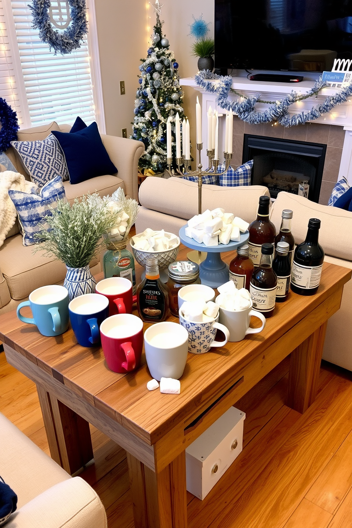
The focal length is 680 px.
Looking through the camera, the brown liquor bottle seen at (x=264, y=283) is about 6.8 feet away.
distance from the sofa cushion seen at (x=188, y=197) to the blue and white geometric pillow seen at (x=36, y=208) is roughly 2.7 feet
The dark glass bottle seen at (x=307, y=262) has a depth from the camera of 7.2 feet.
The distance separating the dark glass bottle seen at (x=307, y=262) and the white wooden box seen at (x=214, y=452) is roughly 2.3 feet.
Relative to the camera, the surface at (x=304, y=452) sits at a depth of 8.2 feet.
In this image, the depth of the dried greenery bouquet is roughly 6.5 feet.
